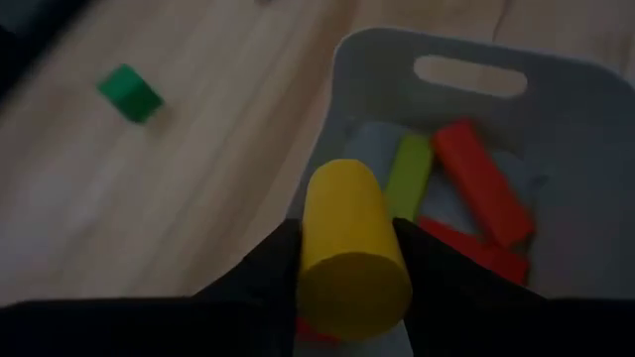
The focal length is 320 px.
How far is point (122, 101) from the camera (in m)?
0.24
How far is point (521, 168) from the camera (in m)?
0.21
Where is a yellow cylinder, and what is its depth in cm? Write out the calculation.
Position in the image: (353, 281)
Edge pixels: (302, 246), (400, 254)
Span in pixels = √((400 - 302)² + (254 - 246)²) = 98 px
Actual span ≈ 2.6 cm
Distance = focal length · actual span / span in pixels = 320 · 2.6 / 98 = 8.5 cm
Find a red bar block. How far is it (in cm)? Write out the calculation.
Position in the image: (501, 214)
Edge pixels: (447, 127), (518, 242)
Span in pixels = √((518 - 447)² + (242 - 127)²) = 135 px
Actual span ≈ 7.8 cm
Distance = focal length · actual span / span in pixels = 320 · 7.8 / 135 = 18.5 cm
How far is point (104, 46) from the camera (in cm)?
30.9
